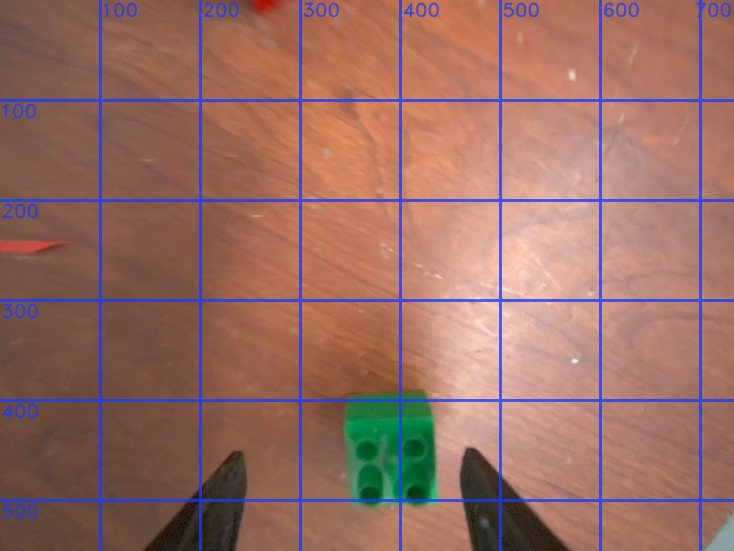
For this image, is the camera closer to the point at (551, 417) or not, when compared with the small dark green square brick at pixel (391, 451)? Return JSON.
{"result": false}
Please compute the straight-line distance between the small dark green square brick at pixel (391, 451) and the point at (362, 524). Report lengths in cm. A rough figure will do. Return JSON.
{"result_cm": 6}
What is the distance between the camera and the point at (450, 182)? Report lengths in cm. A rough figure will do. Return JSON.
{"result_cm": 12}
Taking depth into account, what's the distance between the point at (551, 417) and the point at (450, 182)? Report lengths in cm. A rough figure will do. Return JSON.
{"result_cm": 10}
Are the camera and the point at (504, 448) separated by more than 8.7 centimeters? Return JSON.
{"result": true}
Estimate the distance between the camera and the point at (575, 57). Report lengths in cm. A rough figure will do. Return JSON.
{"result_cm": 11}
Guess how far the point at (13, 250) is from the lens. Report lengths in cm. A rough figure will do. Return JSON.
{"result_cm": 13}
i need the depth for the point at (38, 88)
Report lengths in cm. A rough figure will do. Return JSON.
{"result_cm": 12}
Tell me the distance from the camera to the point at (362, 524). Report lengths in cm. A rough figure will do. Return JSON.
{"result_cm": 13}
